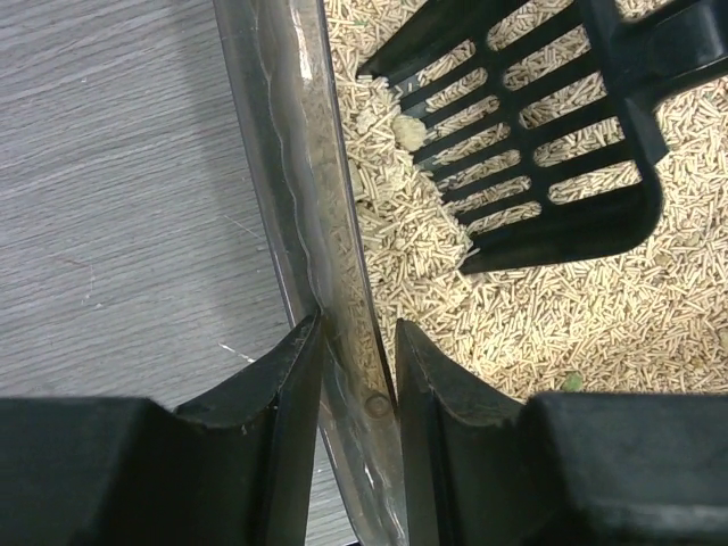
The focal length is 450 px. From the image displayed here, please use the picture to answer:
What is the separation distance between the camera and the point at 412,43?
170mm

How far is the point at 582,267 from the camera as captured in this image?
0.650 feet

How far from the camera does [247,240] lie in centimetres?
20.7

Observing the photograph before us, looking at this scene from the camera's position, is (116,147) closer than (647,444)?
No

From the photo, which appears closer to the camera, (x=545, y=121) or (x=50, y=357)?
(x=545, y=121)

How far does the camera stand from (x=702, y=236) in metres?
0.20

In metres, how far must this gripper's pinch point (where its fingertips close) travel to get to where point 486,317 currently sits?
0.07

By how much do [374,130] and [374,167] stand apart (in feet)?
0.05

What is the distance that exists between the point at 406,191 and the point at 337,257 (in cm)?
8.4

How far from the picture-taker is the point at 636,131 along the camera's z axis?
0.12 m

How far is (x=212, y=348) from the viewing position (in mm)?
213

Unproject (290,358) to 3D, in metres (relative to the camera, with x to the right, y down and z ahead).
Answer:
(-0.017, 0.019, 0.102)

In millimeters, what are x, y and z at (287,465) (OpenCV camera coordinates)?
(-13, 32, 75)

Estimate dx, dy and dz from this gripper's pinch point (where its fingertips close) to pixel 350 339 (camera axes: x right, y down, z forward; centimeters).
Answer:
(-0.2, 0.1, -2.2)

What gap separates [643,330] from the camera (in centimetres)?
20.9

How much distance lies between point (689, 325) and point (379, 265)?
5.97 inches

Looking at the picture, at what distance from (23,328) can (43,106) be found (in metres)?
0.10

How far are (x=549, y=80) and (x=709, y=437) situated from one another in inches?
5.51

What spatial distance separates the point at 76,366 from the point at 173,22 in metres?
0.16

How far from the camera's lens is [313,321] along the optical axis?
5.33 inches

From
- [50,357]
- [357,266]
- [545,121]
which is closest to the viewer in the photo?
[357,266]

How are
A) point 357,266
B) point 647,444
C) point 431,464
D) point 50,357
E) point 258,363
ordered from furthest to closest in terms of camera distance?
point 50,357, point 357,266, point 258,363, point 431,464, point 647,444

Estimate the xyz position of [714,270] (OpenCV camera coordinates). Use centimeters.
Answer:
(16.4, -0.2, 20.6)

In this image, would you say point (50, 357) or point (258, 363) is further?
point (50, 357)

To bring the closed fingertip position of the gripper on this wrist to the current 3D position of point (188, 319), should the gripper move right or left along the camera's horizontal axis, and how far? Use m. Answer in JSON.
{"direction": "left", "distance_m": 0.081}

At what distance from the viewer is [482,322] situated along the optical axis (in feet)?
0.63

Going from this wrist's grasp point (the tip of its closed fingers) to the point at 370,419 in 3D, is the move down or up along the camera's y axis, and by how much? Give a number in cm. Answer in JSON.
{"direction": "down", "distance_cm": 2.6}
